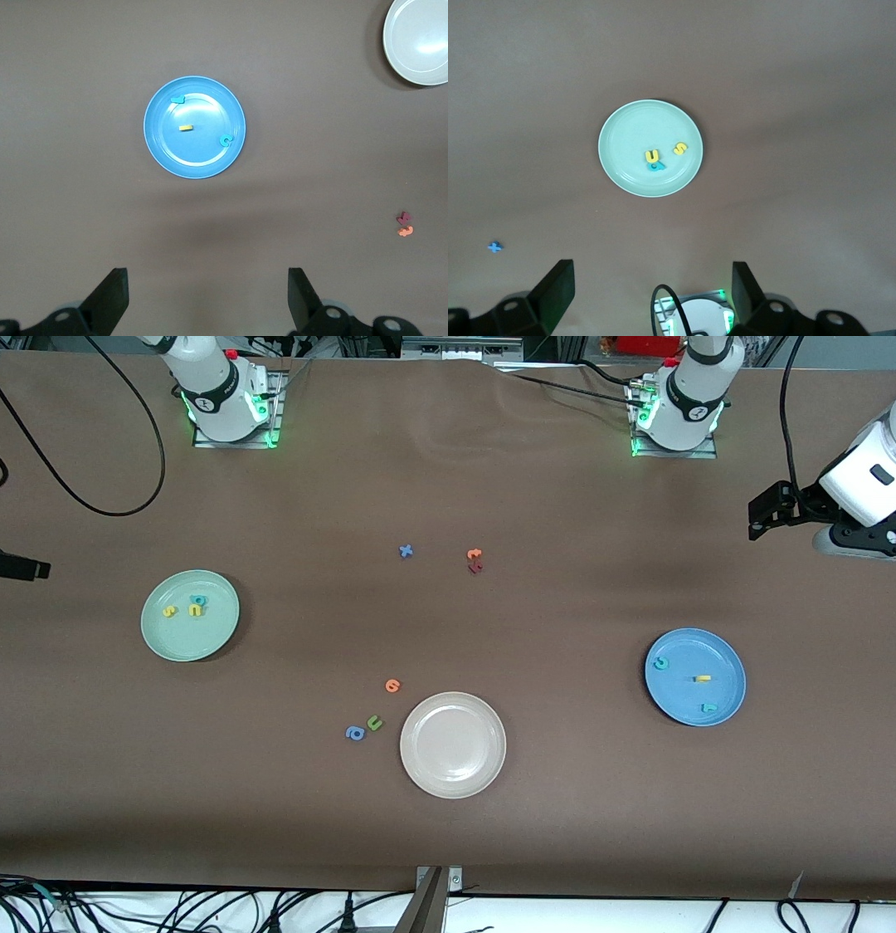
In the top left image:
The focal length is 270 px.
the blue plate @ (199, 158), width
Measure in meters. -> 0.199
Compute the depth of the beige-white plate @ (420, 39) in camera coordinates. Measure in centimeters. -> 53.0
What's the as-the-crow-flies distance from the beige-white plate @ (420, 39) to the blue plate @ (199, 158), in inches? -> 19.5
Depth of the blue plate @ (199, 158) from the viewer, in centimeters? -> 54.9
